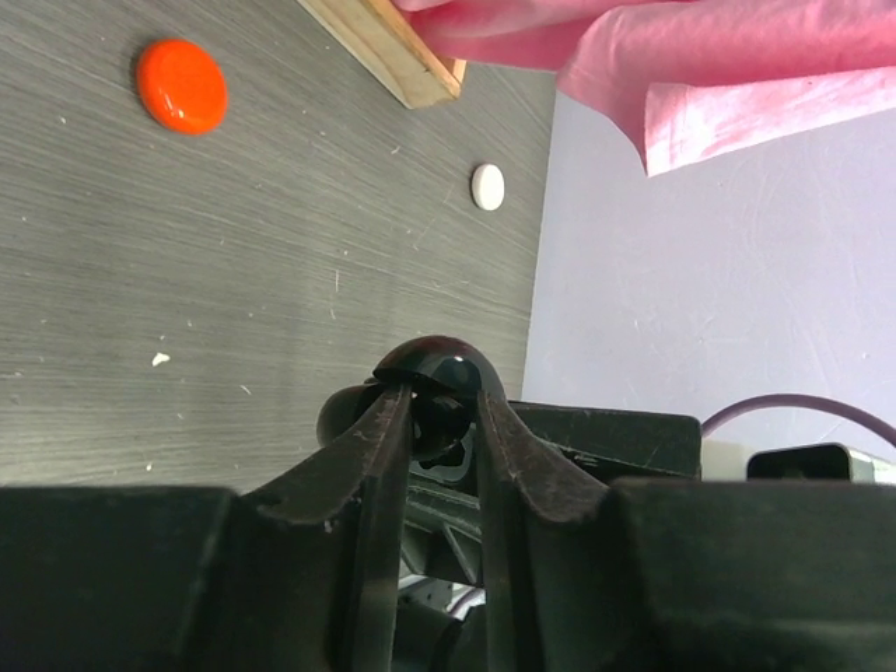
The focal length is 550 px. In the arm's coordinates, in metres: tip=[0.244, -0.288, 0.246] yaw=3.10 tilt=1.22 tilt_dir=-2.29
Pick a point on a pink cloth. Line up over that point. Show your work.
Pink cloth: at (702, 80)
Going straight down, the gripper lands at: (418, 398)
Gap right in the image: about 0.201 m
Gap up in the image: about 0.148 m
Image right, in the arm's axes = (cos(yaw), sin(yaw)) = (cos(3.10), sin(3.10)) = (-0.999, 0.042)
Image up, in the arm's axes = (-sin(yaw), cos(yaw)) = (-0.042, -0.999)
Move = gap right * image right + gap up * image up = 0.201 * (-0.999, 0.042) + 0.148 * (-0.042, -0.999) = (-0.207, -0.139) m
New position = tip + move = (0.244, -0.288) + (-0.207, -0.139) = (0.037, -0.427) m
Distance to move = sqrt((-0.207)^2 + (-0.139)^2) = 0.249 m
Lined up before moving (within 0.02 m)? 0.249 >= 0.02, so no
